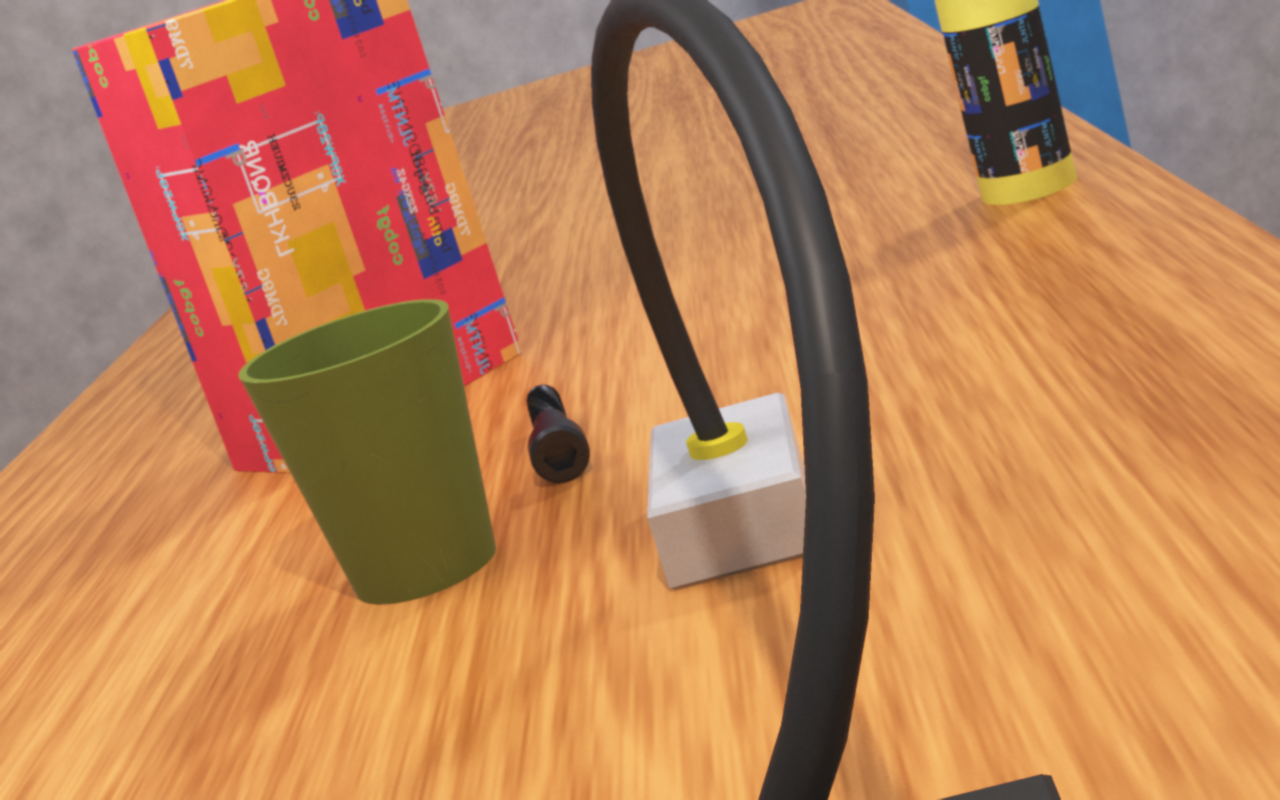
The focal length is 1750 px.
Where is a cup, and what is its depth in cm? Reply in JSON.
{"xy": [381, 446], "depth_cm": 61.7}
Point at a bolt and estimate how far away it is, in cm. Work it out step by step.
Location: (554, 438)
Endpoints: (530, 434), (583, 432)
Span in pixels = sqrt((583 - 530)^2 + (434 - 432)^2) = 53 px
Actual span: about 2.2 cm
Depth = focal length * actual span / span in pixels = 1750 * 2.2 / 53 = 72.6 cm
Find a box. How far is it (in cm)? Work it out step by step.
Location: (292, 184)
Endpoints: (157, 269), (457, 154)
Span in pixels = sqrt((457 - 157)^2 + (269 - 154)^2) = 321 px
Actual span: about 16.3 cm
Depth = focal length * actual span / span in pixels = 1750 * 16.3 / 321 = 88.9 cm
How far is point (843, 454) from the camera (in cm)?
27.5
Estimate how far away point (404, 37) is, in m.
0.878
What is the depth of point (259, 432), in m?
0.850
